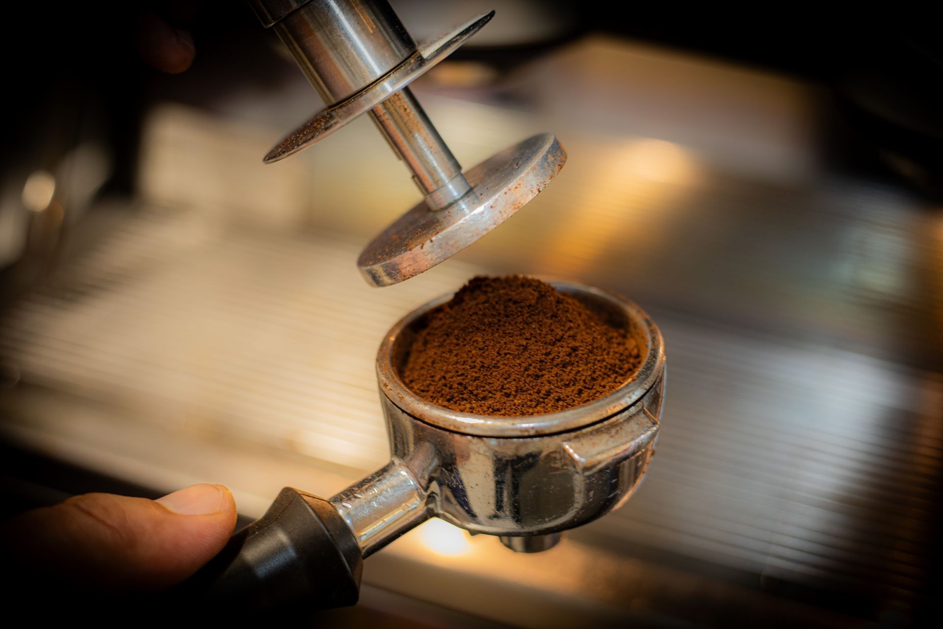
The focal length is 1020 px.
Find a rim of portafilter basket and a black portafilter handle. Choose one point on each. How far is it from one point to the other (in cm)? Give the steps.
Rim of portafilter basket: at (546, 420), depth ≈ 22.8 cm
Black portafilter handle: at (283, 561), depth ≈ 24.0 cm
Offset across the image ≈ 7.0 cm
Depth offset = 24.0 − 22.8 = 1.2 cm
Total distance = √(offset across the image² + depth offset²) = √(7.0² + 1.2²) = 7.1 cm
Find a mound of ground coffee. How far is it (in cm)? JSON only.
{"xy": [517, 351], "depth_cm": 25.6}
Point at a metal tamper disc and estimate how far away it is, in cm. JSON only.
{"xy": [465, 212], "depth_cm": 23.9}
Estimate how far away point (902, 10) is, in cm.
35.8
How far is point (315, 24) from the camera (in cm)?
23.8
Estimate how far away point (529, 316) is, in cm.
26.3
